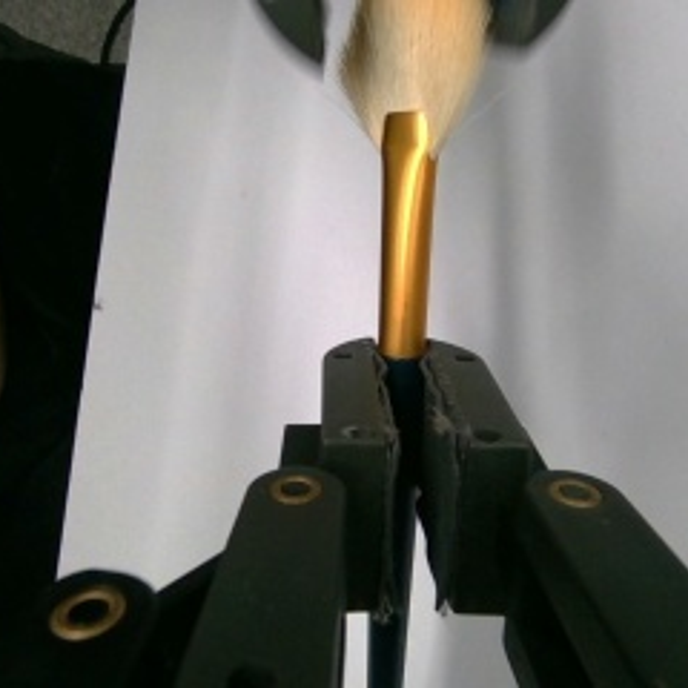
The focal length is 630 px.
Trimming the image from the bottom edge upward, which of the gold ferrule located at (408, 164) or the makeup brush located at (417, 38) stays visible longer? The makeup brush
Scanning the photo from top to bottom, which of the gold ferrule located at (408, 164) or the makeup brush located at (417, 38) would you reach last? The gold ferrule
